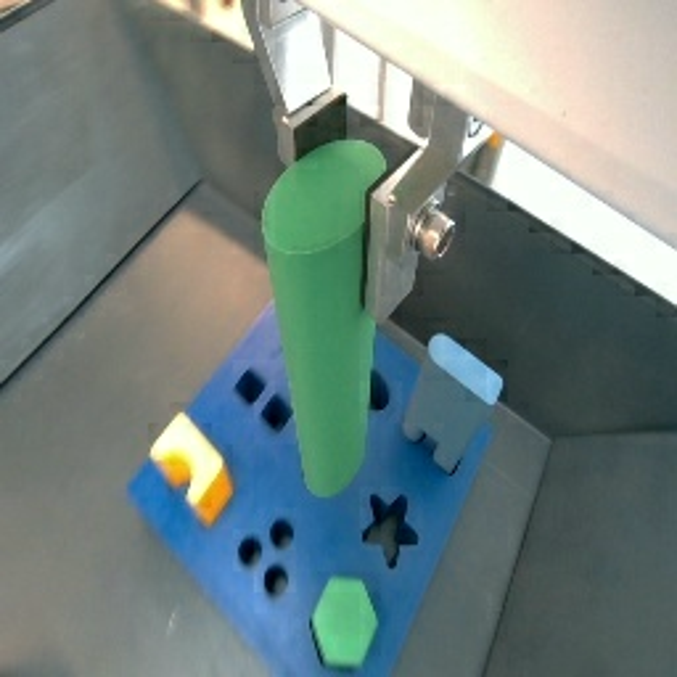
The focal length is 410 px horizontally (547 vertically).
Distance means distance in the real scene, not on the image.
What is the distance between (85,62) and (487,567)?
1.936 feet

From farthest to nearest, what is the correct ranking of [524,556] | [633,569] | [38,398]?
[38,398]
[524,556]
[633,569]

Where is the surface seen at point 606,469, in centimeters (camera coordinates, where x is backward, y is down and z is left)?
(-36.6, 8.8, -24.8)

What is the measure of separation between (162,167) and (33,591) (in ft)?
1.214

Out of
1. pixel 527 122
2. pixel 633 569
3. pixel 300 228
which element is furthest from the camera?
pixel 633 569

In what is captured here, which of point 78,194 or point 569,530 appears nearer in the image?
point 569,530

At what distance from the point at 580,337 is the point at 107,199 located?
514mm

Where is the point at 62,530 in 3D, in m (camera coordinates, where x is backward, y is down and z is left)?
(-0.370, 0.131, 0.243)

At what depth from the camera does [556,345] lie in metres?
0.380

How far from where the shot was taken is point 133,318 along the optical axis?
0.463 m

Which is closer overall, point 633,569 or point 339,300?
point 339,300

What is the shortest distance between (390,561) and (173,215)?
0.405m

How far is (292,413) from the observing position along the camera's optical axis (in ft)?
1.250

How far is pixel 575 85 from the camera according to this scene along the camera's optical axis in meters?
0.061

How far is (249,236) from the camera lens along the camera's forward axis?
0.519 metres

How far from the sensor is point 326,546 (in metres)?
0.327

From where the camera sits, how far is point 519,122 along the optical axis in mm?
68

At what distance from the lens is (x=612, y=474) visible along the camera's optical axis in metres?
0.360

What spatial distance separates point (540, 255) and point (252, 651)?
35.1 centimetres

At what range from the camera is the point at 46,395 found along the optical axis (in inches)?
16.62

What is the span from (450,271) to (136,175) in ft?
1.257

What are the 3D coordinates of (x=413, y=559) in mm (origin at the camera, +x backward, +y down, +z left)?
(-325, 131, -66)

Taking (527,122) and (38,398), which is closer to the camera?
(527,122)
